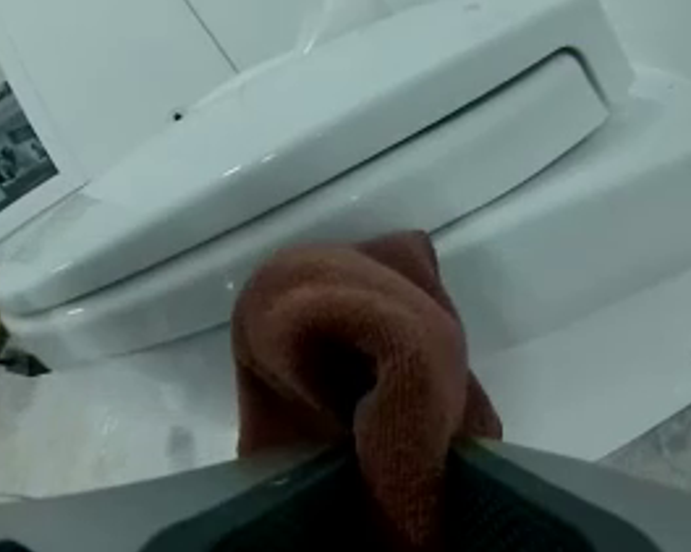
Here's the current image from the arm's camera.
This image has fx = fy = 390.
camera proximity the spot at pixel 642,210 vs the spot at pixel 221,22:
The spot at pixel 642,210.
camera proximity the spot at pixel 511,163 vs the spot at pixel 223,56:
The spot at pixel 511,163.
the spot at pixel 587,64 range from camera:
146 millimetres.
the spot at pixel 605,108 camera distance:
157 millimetres.
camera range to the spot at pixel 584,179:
146 millimetres.
